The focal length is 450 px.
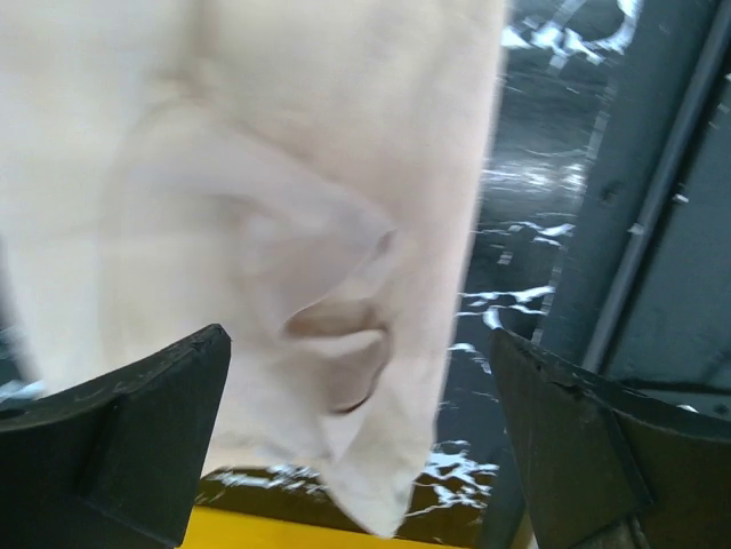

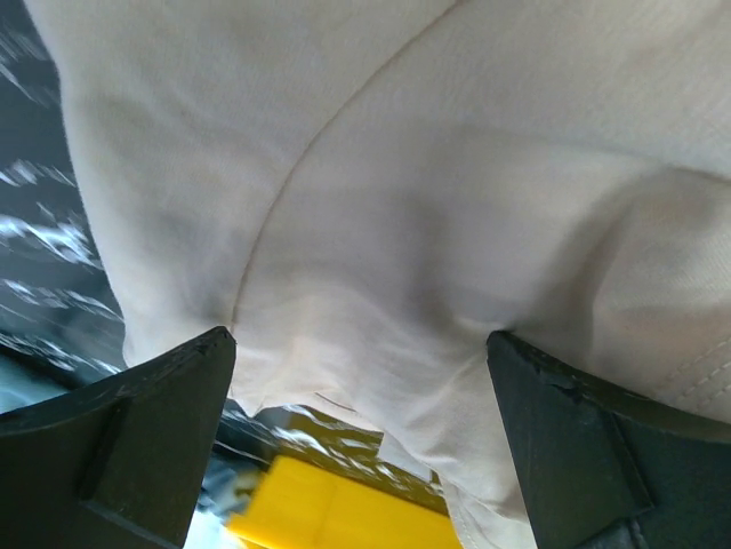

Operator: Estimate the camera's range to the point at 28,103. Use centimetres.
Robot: roughly 14.1 cm
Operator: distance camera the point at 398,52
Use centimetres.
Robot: roughly 9.1 cm
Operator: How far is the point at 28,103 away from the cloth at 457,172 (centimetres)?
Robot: roughly 13.9 cm
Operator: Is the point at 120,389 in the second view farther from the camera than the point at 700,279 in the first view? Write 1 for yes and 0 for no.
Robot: 0
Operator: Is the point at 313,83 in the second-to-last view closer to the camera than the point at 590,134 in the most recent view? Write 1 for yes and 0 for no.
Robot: 0
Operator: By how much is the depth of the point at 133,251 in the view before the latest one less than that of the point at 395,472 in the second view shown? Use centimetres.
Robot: 7.4 cm
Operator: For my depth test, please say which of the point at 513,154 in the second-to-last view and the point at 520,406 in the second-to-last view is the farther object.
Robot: the point at 513,154 in the second-to-last view
